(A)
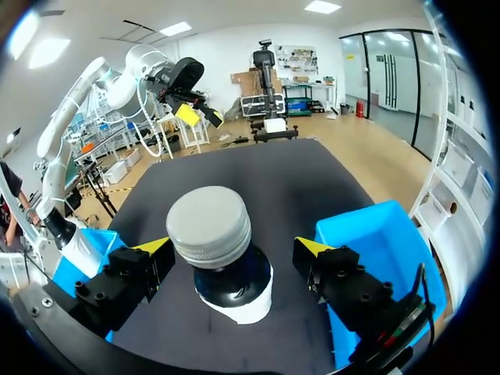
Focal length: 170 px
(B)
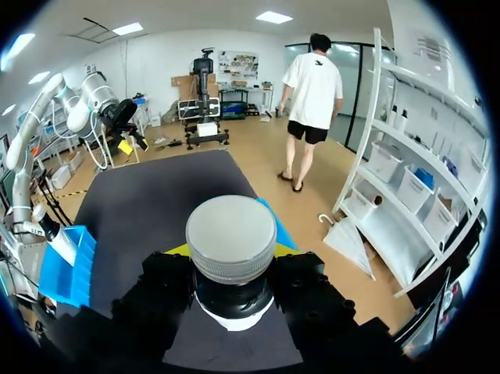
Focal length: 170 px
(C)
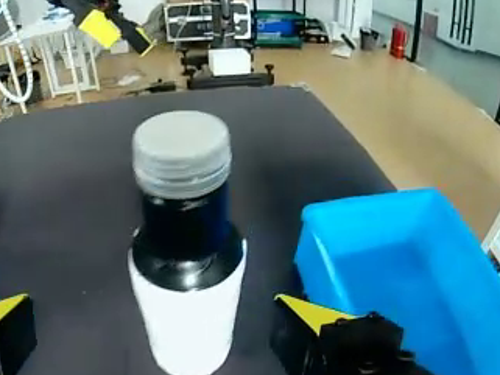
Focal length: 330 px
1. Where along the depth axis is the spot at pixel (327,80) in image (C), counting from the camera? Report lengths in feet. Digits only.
9.4
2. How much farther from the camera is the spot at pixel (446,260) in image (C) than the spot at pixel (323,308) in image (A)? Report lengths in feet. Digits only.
0.5
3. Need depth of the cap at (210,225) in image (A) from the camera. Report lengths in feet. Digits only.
0.2
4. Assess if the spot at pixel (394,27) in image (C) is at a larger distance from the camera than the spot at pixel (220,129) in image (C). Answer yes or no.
yes
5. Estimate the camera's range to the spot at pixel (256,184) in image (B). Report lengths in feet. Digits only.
6.0
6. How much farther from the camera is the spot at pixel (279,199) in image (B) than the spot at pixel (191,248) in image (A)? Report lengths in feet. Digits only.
5.3
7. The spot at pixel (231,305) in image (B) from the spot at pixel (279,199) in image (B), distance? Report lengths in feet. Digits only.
5.4
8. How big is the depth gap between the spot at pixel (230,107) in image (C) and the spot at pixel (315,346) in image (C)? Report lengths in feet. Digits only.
1.7
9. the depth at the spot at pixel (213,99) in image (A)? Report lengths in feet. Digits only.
11.9
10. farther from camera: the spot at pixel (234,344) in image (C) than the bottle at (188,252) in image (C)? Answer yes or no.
yes
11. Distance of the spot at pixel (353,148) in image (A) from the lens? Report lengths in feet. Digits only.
6.4
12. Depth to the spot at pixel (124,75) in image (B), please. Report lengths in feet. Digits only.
8.4
